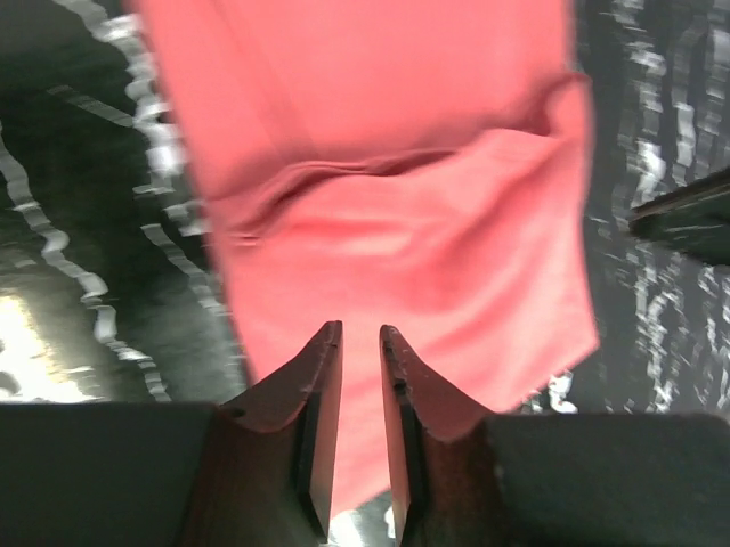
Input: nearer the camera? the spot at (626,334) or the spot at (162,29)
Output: The spot at (162,29) is closest.
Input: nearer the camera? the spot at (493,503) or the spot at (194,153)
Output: The spot at (493,503) is closest.
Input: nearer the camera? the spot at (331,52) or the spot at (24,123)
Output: The spot at (24,123) is closest.
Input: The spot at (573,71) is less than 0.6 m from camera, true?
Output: Yes.
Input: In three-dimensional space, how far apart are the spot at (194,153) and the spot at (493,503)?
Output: Roughly 0.19 m.
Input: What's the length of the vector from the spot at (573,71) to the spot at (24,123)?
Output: The distance is about 0.29 m.
